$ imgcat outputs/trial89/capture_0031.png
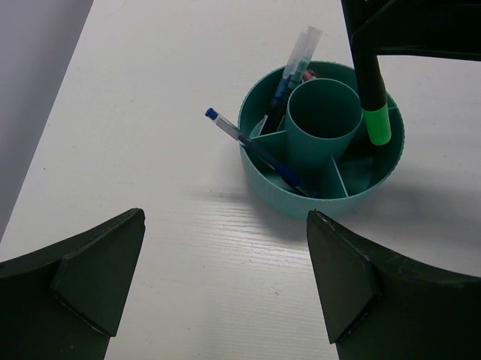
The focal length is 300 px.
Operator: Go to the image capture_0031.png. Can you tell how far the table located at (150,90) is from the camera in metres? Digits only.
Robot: 0.417
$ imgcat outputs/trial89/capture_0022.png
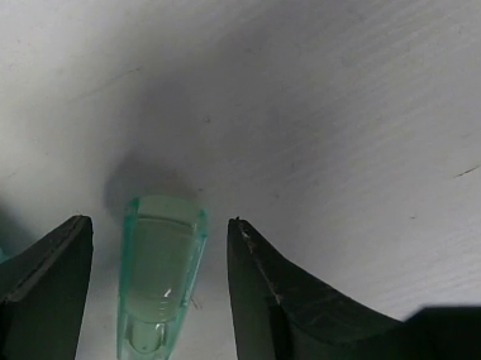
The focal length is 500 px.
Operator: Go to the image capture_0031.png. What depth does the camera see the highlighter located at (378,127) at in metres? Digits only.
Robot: 0.205
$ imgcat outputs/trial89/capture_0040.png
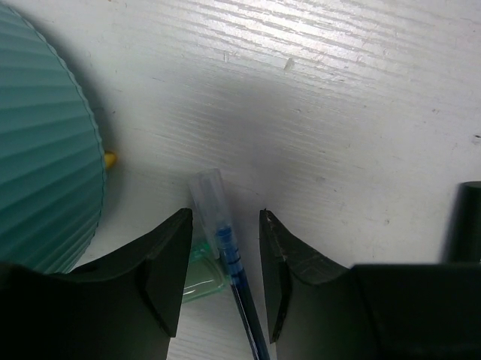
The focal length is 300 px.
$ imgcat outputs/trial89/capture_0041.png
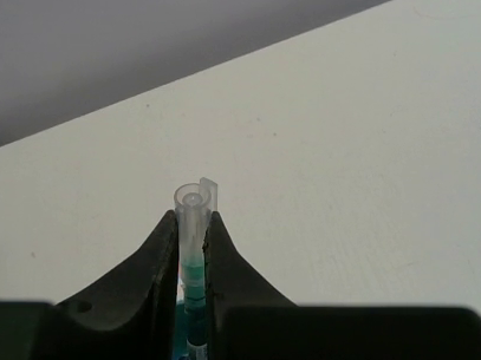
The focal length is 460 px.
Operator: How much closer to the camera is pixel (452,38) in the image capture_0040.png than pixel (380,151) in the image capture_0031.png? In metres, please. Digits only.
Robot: 0.185
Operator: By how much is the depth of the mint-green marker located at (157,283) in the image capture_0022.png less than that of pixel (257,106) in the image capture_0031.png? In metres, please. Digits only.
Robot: 0.136
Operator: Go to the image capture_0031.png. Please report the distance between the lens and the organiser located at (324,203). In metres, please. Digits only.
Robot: 0.242
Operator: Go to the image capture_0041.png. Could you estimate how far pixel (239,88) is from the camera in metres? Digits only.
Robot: 0.448
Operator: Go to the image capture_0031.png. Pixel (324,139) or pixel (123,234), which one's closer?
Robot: pixel (123,234)
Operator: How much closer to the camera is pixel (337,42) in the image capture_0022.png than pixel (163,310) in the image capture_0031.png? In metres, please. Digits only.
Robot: 0.170
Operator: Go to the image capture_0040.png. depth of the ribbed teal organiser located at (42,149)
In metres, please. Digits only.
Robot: 0.089
